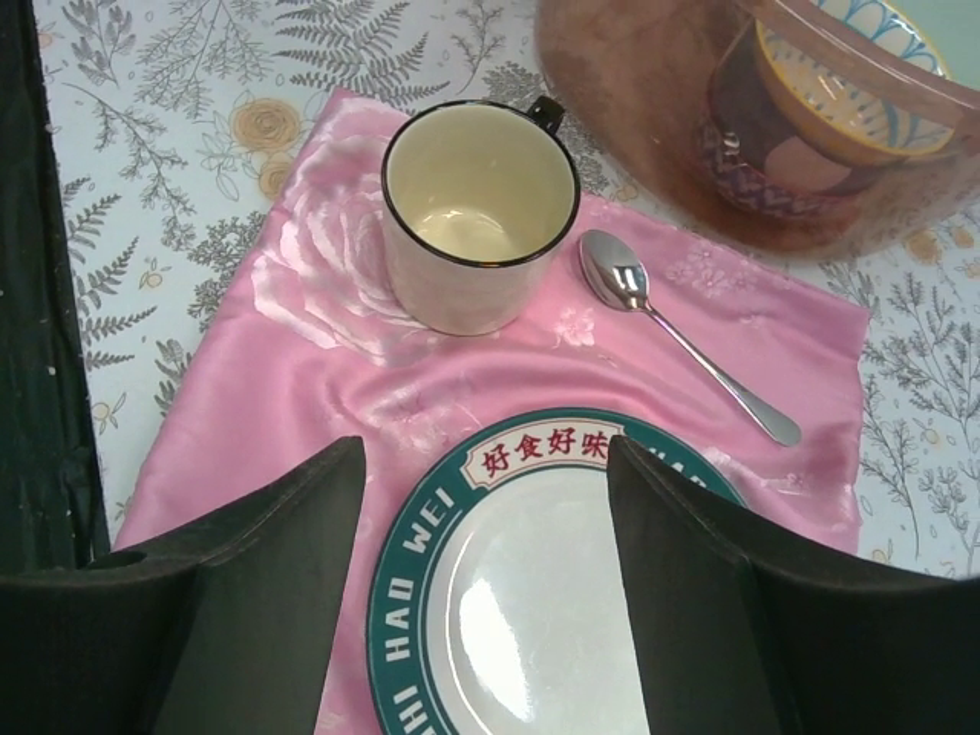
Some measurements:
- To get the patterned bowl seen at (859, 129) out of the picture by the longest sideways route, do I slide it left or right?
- Left
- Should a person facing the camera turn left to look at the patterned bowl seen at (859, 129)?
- Yes
